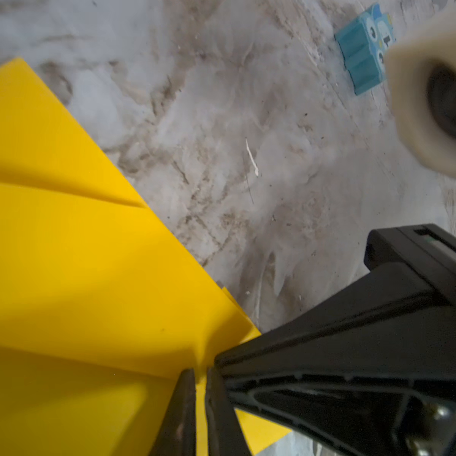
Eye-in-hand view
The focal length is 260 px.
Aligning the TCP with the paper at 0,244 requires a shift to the left.
